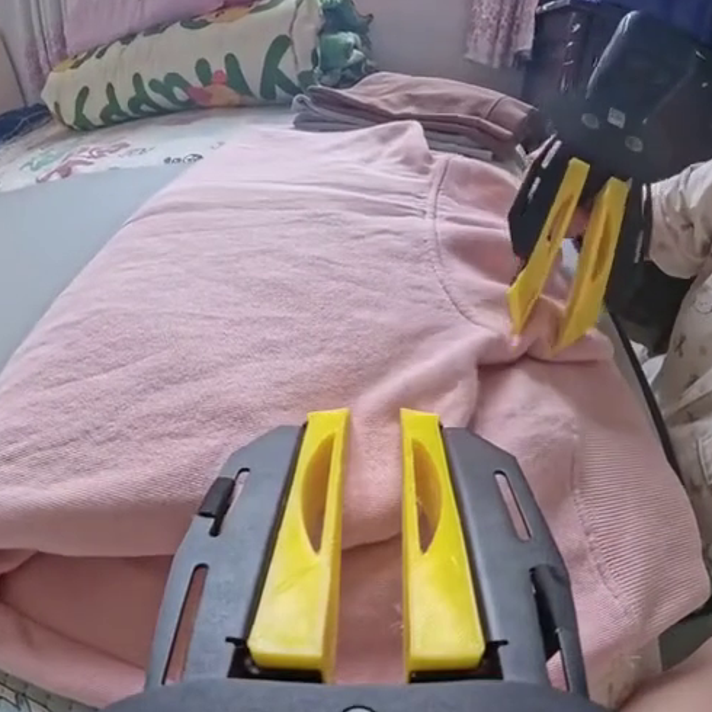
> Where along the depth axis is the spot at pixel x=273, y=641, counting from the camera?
approx. 5.8 centimetres
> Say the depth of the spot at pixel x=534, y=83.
approx. 131.1 centimetres
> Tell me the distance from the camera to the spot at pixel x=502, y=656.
approx. 5.3 centimetres
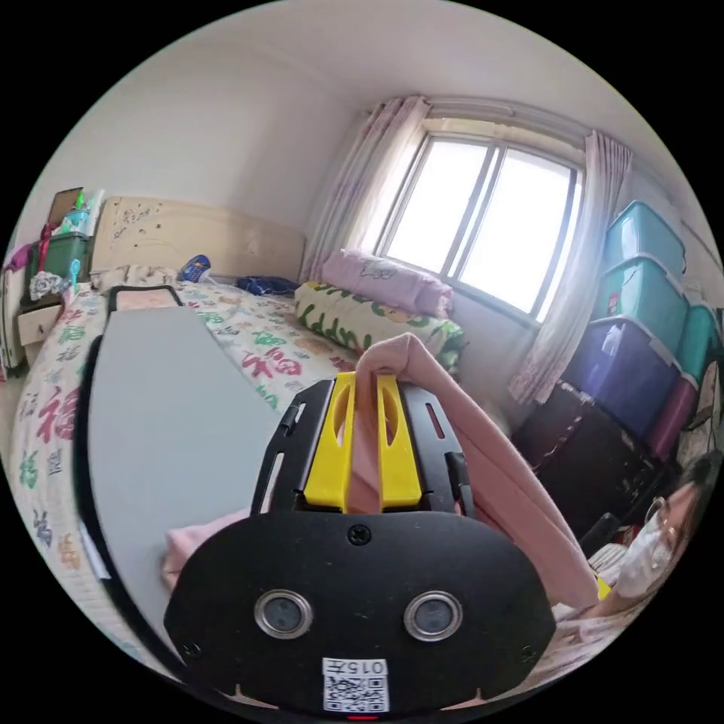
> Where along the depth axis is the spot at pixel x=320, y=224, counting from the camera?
approx. 197.1 centimetres
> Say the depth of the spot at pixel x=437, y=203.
approx. 164.3 centimetres
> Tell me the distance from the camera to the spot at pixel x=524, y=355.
approx. 123.2 centimetres
